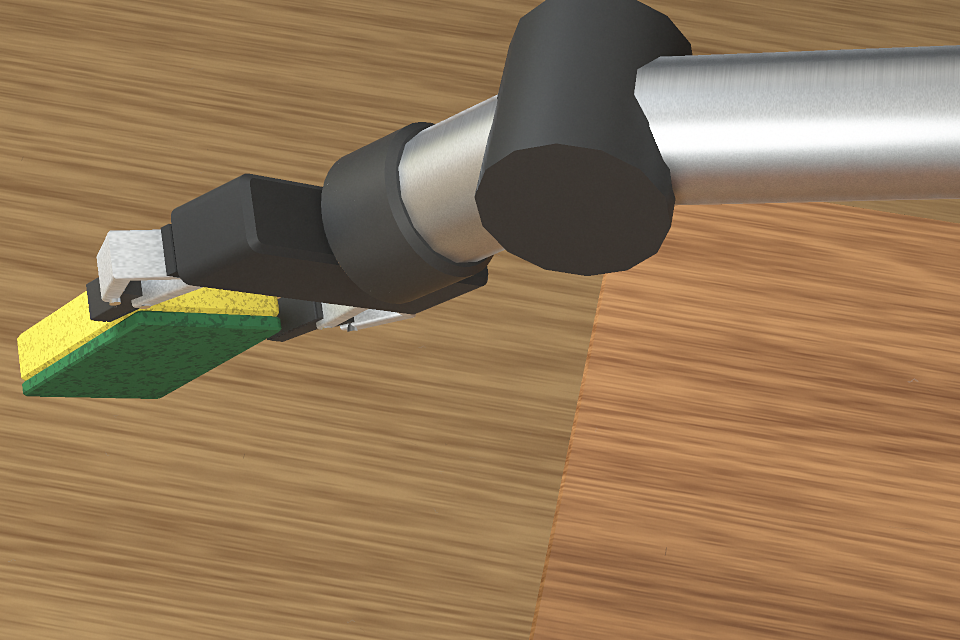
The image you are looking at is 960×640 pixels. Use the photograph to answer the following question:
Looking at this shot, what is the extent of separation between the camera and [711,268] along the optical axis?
1.22m

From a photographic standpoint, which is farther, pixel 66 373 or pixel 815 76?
pixel 66 373

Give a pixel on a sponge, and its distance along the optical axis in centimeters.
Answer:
[142,345], 98.6 centimeters

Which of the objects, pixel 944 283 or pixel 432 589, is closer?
pixel 944 283

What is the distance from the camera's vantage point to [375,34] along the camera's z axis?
2.41m

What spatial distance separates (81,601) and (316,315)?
104.3 centimetres

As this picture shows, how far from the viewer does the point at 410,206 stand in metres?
0.88

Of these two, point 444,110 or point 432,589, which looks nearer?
point 432,589

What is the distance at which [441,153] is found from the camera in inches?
34.41

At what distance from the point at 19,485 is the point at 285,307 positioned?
109.4cm

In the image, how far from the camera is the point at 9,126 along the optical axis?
7.606 ft

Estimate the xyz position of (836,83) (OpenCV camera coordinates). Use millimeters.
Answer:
(121, -81, 816)

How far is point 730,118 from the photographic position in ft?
2.70

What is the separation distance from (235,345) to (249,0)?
146.8cm

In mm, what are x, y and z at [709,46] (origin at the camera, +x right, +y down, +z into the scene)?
(231, -275, 2409)

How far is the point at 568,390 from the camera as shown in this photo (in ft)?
7.02

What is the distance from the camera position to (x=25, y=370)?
1032mm

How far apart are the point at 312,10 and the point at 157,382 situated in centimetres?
142.1
